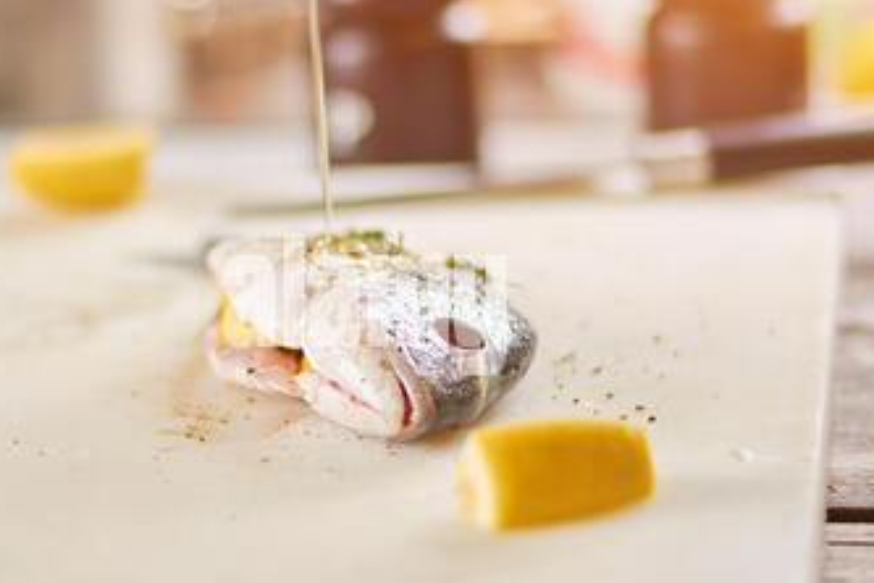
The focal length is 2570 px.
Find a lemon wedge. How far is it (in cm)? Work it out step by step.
Pixel: (552, 471)
Opposite edges: (457, 484), (649, 460)
Size in pixels = sqrt((649 - 457)^2 + (484 - 460)^2) = 193 px
True size: about 6.0 cm
Depth = focal length * true size / size in pixels = 2570 * 6.0 / 193 = 79.9 cm
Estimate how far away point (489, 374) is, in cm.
87.3
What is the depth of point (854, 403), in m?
0.937
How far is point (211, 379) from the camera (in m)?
0.953
